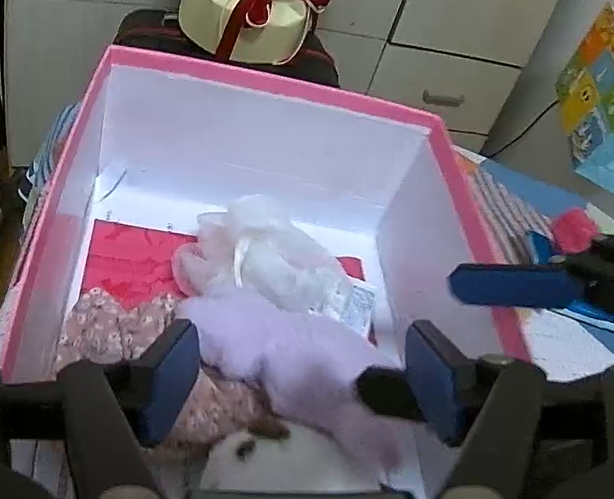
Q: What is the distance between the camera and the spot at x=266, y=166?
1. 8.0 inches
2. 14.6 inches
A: 2
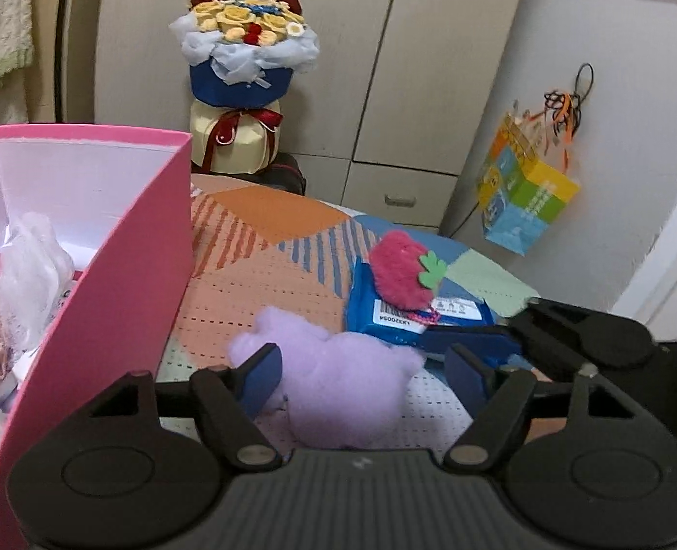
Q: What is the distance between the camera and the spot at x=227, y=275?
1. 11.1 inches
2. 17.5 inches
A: 1
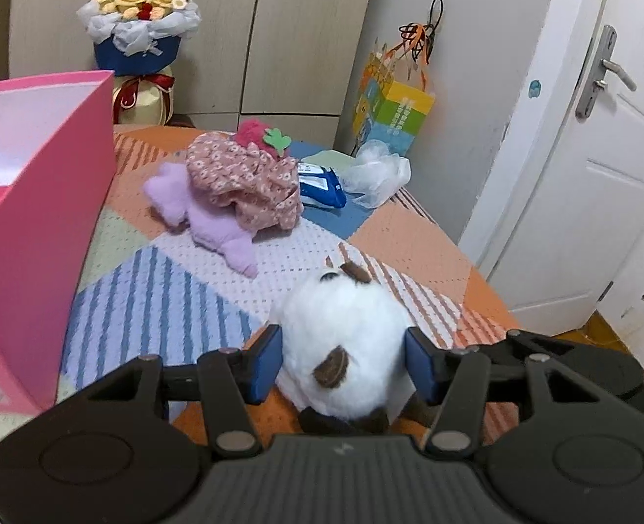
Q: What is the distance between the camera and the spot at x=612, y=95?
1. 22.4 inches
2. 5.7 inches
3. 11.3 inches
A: 1
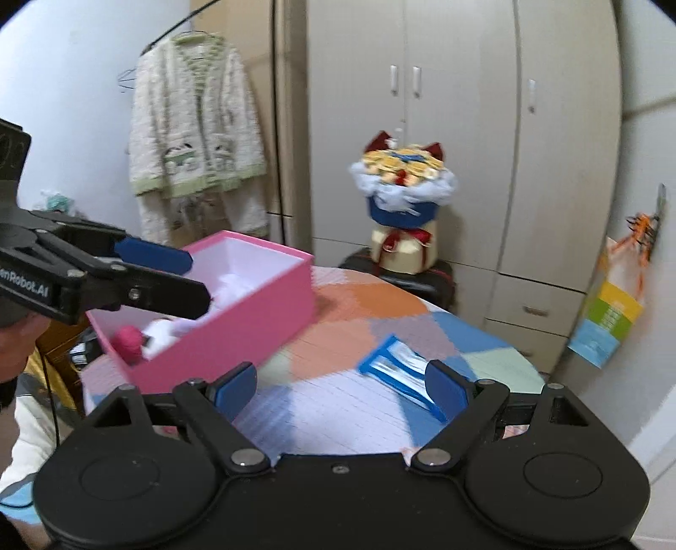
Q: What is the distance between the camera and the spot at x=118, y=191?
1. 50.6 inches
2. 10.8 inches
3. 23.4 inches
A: 1
